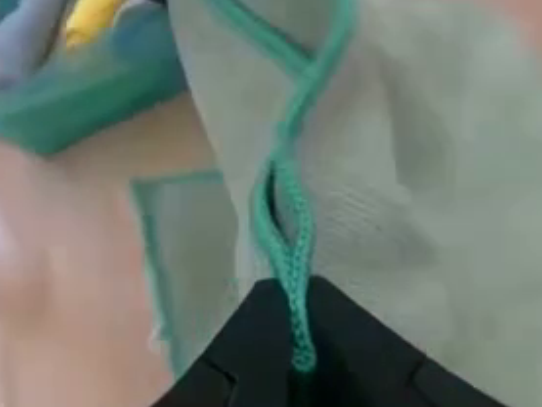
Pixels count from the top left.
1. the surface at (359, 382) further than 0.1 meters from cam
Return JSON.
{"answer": false}
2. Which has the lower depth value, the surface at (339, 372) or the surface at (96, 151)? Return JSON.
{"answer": "surface at (339, 372)"}
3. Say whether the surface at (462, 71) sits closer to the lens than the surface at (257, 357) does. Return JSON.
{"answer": false}
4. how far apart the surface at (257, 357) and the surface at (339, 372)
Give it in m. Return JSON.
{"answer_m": 0.010}
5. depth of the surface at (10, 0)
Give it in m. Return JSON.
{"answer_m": 0.453}
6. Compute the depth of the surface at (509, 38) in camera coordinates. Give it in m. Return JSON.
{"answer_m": 0.274}
